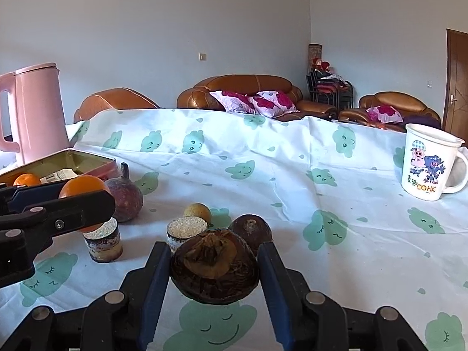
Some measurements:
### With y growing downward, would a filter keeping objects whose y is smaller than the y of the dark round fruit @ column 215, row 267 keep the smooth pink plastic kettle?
yes

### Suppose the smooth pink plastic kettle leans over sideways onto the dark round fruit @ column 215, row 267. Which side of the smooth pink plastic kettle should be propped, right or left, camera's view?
right

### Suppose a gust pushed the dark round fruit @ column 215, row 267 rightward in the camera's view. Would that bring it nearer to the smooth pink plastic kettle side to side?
no

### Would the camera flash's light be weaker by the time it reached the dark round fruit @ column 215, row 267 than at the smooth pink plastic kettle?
no

